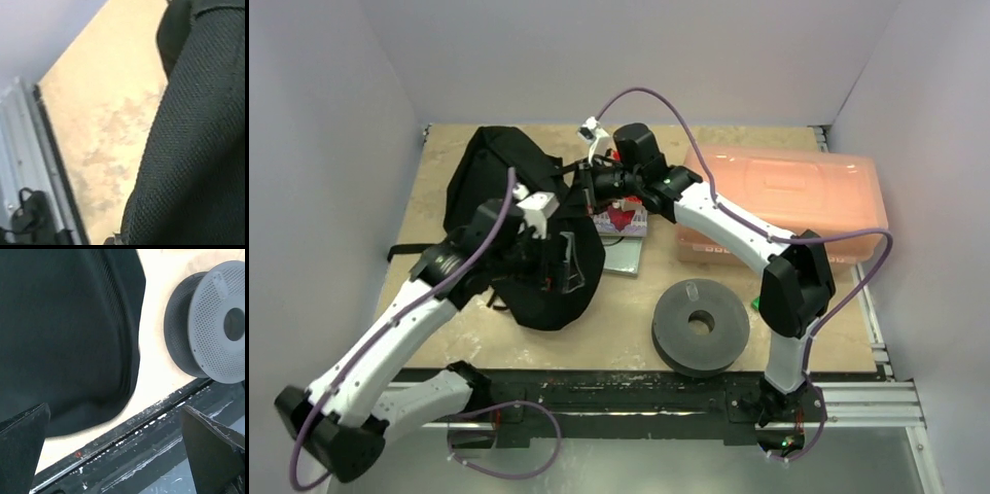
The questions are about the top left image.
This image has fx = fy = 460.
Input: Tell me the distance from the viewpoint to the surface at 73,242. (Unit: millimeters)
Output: 524 millimeters.
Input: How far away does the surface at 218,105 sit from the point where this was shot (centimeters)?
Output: 14.7 centimeters.
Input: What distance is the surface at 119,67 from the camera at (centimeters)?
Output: 55.6 centimeters.
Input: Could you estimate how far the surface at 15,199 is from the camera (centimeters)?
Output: 61.6 centimeters.
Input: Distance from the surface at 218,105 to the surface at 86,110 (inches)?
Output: 17.3 inches.
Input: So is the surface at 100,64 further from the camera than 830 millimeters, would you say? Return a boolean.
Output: False
